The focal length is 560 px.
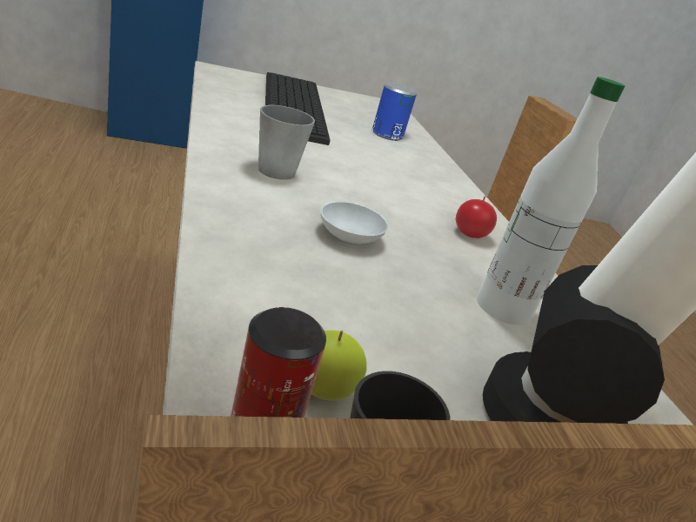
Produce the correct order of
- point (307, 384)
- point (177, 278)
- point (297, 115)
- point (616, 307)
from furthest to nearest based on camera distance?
point (297, 115), point (177, 278), point (616, 307), point (307, 384)

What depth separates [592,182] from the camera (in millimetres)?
627

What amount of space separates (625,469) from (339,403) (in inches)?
9.58

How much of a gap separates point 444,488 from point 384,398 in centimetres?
11.1

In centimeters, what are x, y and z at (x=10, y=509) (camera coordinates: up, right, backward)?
(-56.6, -76.9, -128.1)

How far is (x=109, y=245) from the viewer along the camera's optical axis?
226.1 centimetres

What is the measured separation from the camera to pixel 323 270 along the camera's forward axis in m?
0.712

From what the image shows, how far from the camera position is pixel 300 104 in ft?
4.130

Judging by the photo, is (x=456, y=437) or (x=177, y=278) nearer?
(x=456, y=437)

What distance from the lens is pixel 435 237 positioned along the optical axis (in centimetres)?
87.6

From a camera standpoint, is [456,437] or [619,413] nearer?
[456,437]

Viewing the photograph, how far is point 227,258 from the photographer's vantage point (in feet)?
2.228

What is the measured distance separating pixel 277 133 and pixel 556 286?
0.502 meters

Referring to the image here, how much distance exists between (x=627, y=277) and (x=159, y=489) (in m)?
0.378

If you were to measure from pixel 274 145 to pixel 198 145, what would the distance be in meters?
0.158

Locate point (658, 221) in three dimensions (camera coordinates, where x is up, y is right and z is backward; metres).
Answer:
(0.031, 0.242, -0.439)

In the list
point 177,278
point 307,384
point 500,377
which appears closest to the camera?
point 307,384

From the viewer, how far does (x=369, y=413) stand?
437 millimetres

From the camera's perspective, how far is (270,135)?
0.876 m

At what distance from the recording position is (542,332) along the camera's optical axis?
48.3 centimetres

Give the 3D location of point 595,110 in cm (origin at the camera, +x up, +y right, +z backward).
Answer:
(16.2, 26.5, -60.1)

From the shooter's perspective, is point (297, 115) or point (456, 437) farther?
point (297, 115)

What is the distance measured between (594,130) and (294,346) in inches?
17.21
